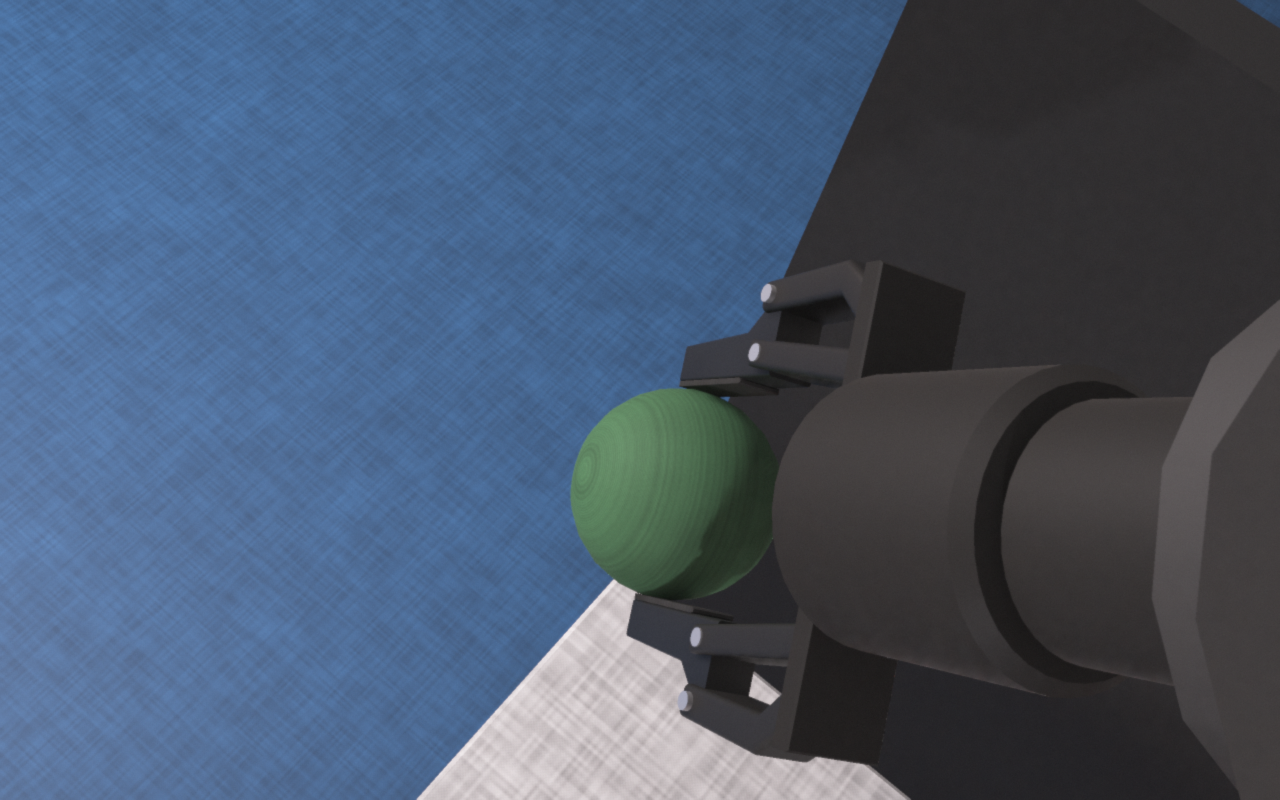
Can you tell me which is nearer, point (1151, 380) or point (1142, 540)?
point (1142, 540)

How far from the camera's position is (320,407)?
1.305m

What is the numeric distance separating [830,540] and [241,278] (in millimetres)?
1196

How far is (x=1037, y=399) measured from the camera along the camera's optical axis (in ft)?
0.755

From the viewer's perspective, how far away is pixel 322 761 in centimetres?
114.9

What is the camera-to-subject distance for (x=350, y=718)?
1169 mm

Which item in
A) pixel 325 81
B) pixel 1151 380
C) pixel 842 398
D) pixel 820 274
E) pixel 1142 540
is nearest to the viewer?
pixel 1142 540

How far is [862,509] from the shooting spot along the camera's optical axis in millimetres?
246

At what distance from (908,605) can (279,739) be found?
3.314ft

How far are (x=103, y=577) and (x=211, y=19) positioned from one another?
65.7cm

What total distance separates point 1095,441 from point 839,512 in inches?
2.12

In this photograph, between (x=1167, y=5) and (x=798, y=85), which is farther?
(x=798, y=85)

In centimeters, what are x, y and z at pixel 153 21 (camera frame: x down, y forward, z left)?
(-41.4, 149.7, 53.3)

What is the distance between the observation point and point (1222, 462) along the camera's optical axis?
149 mm

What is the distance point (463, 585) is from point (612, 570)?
909mm

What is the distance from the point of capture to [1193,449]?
174 mm

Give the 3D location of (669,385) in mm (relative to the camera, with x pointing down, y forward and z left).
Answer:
(-15, 1379, -30)

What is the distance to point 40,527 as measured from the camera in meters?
1.206

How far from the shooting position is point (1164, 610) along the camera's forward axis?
174 mm

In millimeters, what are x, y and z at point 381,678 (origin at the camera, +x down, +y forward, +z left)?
(242, 1190, 225)

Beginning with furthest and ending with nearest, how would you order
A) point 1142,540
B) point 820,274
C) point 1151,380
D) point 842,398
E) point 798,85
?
point 798,85, point 1151,380, point 820,274, point 842,398, point 1142,540

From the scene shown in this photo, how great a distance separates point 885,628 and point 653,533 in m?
0.100

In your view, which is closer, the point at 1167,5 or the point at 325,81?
the point at 1167,5
